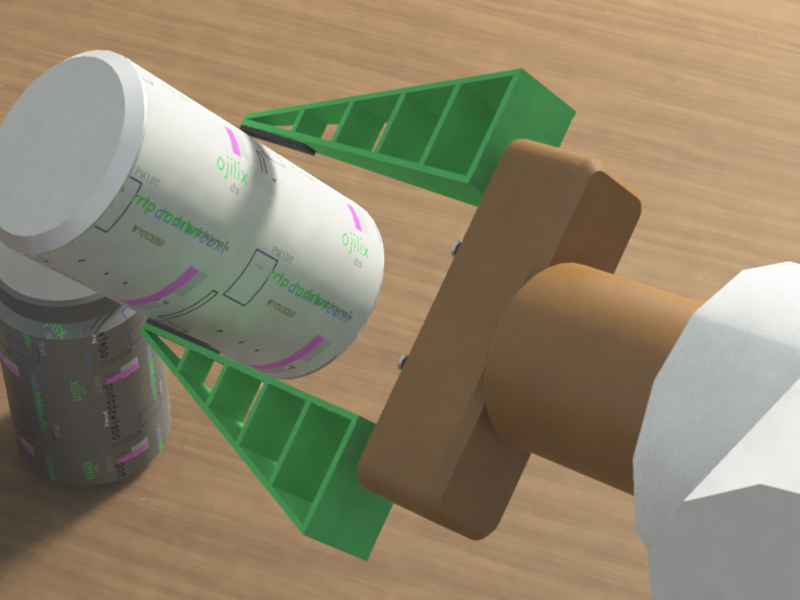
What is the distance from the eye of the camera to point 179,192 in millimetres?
555

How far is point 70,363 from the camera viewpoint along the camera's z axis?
2.828 feet

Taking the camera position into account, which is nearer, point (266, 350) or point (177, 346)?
point (266, 350)

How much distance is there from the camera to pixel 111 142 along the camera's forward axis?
0.543 meters

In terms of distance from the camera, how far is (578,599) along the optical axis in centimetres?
89.2

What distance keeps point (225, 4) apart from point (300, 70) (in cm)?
8.1

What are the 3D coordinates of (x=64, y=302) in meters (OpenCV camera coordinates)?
(-0.148, 0.001, 0.839)

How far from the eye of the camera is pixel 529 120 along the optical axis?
20.83 inches

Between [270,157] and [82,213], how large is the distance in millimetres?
77

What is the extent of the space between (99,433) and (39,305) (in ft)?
0.287

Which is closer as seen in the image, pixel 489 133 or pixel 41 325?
pixel 489 133

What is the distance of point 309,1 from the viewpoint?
1203 millimetres

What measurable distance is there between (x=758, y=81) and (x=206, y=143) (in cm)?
65.7

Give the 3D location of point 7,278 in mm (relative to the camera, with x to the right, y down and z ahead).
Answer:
(-175, -10, 848)

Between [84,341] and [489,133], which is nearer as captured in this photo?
[489,133]

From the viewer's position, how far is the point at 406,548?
91.1cm

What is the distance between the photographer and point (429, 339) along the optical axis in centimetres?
50.4
